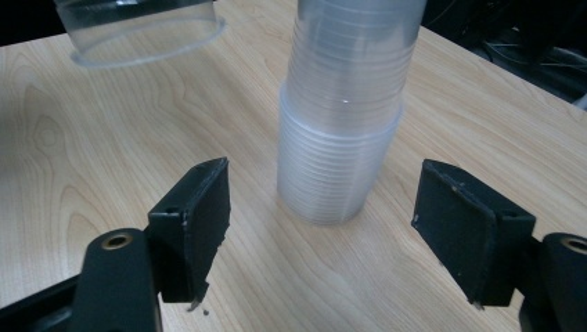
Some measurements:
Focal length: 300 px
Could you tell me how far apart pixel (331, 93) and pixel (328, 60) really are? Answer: 15 mm.
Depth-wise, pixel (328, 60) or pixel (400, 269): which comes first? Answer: Pixel (328, 60).
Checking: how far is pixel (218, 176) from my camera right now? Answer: 88 mm.
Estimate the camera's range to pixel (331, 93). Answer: 139 mm.
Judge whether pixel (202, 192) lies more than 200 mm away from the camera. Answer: Nope.
